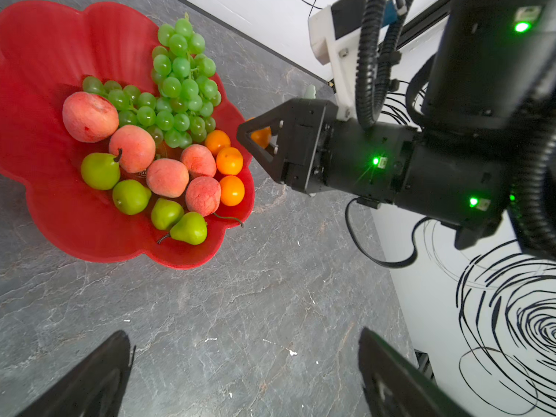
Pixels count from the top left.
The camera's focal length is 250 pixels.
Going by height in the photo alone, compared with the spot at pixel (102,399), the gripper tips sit higher.
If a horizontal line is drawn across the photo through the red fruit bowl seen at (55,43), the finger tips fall below it.
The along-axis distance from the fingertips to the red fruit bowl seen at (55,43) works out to 18.4 cm.
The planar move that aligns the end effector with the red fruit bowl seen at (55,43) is 16.3 cm left and 10.5 cm up.
